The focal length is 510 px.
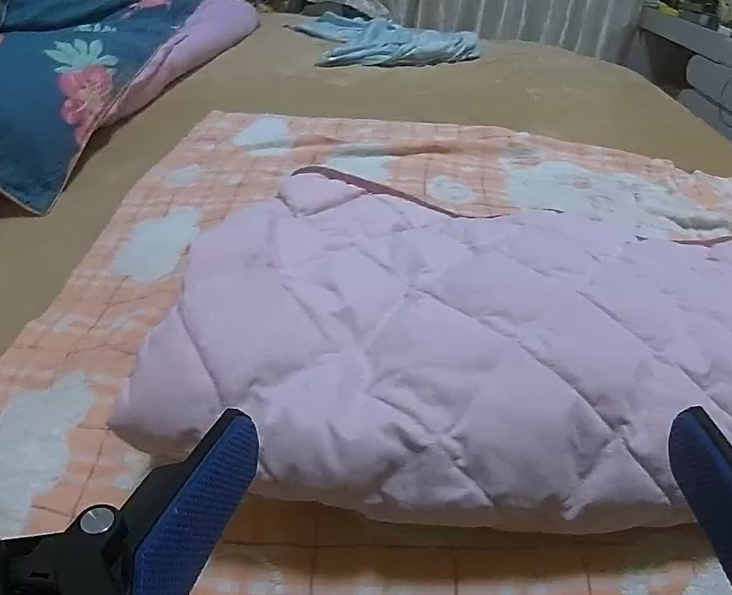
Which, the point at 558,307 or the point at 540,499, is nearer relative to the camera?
the point at 540,499

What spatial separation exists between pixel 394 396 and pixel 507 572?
130mm

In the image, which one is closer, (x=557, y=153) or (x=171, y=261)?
(x=171, y=261)

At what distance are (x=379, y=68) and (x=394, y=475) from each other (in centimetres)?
109.1

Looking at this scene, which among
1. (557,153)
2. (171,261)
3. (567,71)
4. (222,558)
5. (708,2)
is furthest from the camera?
(708,2)

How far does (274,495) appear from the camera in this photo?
0.239 meters

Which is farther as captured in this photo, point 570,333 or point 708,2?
point 708,2

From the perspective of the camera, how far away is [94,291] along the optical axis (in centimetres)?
45.2

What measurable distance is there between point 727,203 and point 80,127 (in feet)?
3.376

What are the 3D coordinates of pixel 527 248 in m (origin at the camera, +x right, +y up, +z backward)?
(0.114, 0.035, -0.345)

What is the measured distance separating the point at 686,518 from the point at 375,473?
0.640ft

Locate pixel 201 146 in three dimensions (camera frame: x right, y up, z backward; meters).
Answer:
(-0.252, 0.218, -0.705)

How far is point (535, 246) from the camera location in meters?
0.348

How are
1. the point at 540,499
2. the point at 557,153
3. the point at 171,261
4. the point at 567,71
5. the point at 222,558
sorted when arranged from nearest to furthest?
the point at 540,499 → the point at 222,558 → the point at 171,261 → the point at 557,153 → the point at 567,71

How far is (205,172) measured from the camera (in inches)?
25.51

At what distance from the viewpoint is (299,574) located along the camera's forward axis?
0.256 metres

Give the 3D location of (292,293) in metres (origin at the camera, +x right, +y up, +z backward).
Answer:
(-0.043, 0.002, -0.294)

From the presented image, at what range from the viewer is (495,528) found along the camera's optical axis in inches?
9.98

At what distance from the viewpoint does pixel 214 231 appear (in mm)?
311

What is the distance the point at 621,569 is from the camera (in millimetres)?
253

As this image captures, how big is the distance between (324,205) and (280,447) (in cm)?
23.8

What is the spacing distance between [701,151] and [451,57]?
0.686 metres

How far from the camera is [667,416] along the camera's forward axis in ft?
0.779
